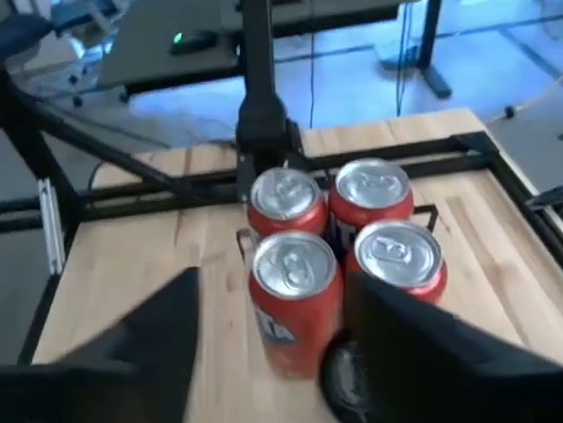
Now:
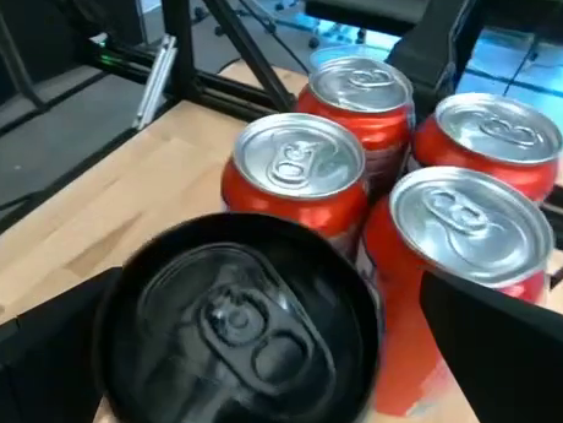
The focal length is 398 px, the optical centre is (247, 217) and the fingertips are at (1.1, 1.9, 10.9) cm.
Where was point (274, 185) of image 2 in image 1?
[296, 291]
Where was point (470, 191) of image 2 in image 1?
[387, 233]
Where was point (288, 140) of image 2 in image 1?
[281, 257]
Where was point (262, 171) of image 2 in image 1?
[282, 285]
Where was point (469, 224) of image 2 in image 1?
[400, 255]
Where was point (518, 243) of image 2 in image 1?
[425, 250]
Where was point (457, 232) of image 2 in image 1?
[397, 263]
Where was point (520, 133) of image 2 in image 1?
[385, 181]
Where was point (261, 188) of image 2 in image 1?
[290, 297]
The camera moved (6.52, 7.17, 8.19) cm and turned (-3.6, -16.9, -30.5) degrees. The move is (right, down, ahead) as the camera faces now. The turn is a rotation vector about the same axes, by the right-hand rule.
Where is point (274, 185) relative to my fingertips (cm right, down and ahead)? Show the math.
Same point in image 1: (296, 291)
Lens distortion: small
With the camera's turn undone = (296, 291) rotated by (3.6, 16.9, 30.5) degrees = (374, 318)
Parallax in y = 318 - 185 = 133 px
Pixels from centre = 318 - 217 = 101 px
Depth = (focal length * move down - pixels from centre * move ahead) / parallax = (398 * 7.17 - 101 * 8.19) / 133 = (2853.66 - 827.19) / 133 = 2026.47 / 133 = 15.2 cm
Right of the camera = (x - centre x) * depth / focal length = (274 - 247) * 15.2 / 398 = 1.0 cm
Down from the camera = (y - centre y) * depth / focal length = (185 - 217) * 15.2 / 398 = -1.2 cm
From the fingertips = (right, down, depth) - fingertips = (1.0, -1.2, 15.2) - (1.1, 1.9, 10.9) = (-0.1, -3.1, 4.3) cm
Between the fingers? no
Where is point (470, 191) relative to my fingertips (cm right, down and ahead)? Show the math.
Same point in image 1: (387, 233)
Lens distortion: small
With the camera's turn undone = (387, 233) rotated by (3.6, 16.9, 30.5) degrees = (504, 323)
Parallax in y = 323 - 191 = 132 px
Pixels from centre = 323 - 217 = 106 px
Depth = (focal length * move down - pixels from centre * move ahead) / parallax = (398 * 7.17 - 106 * 8.19) / 132 = (2853.66 - 868.14) / 132 = 1985.52 / 132 = 15.0 cm
Right of the camera = (x - centre x) * depth / focal length = (470 - 247) * 15.0 / 398 = 8.4 cm
Down from the camera = (y - centre y) * depth / focal length = (191 - 217) * 15.0 / 398 = -1.0 cm
From the fingertips = (right, down, depth) - fingertips = (8.4, -1.0, 15.0) - (1.1, 1.9, 10.9) = (7.3, -2.9, 4.1) cm
Between the fingers? no
